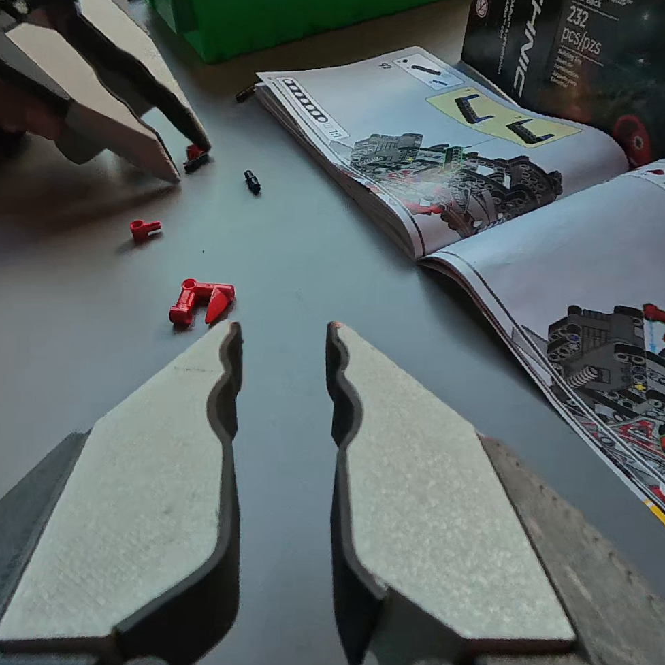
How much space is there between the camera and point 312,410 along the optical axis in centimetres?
20.9

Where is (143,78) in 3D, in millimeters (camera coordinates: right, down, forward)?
(-108, -138, 310)

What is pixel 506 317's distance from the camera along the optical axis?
225 mm

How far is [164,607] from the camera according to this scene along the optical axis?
0.062 meters

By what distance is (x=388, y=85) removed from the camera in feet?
1.236

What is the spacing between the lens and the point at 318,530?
0.578 ft

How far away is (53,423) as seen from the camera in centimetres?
20.6

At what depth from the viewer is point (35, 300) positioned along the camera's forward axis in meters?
0.254

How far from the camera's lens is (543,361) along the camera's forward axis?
0.217 meters

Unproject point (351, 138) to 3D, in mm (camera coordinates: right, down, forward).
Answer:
(8, -108, 327)

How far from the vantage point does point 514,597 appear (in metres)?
0.068
